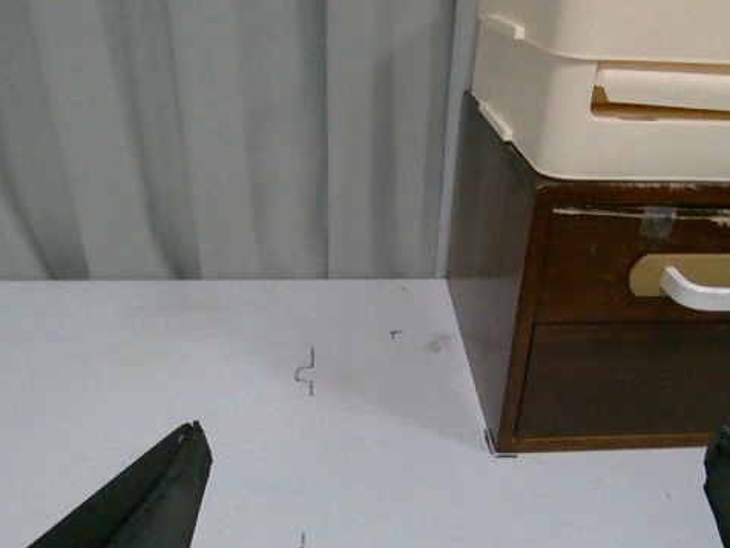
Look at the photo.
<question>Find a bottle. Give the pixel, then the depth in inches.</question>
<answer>No bottle in this image.</answer>
<question>What's the depth of point x=655, y=406 in this frame?</question>
<answer>17 inches.</answer>
